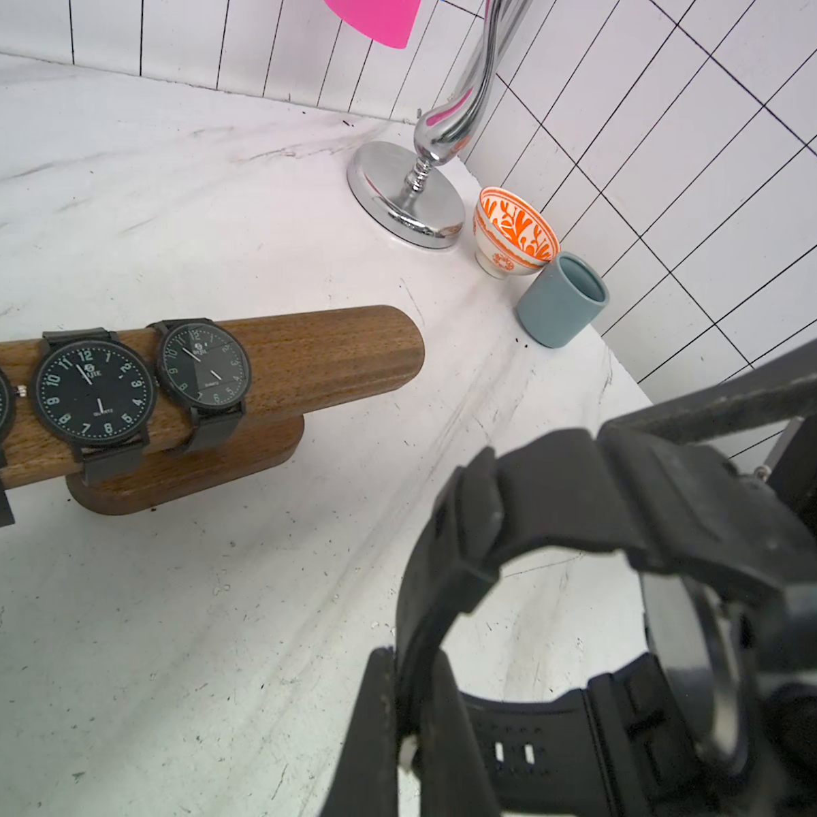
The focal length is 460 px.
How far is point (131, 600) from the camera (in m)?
0.22
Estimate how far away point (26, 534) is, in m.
0.21
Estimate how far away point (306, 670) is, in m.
0.24
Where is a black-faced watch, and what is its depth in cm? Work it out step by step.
Pixel: (204, 372)
Edges: (162, 388), (250, 377)
Size in the image = sqrt((250 - 162)^2 + (388 - 377)^2) = 89 px
Physical size ≈ 3.7 cm
Depth = focal length * physical size / size in the image = 460 * 3.7 / 89 = 19.1 cm
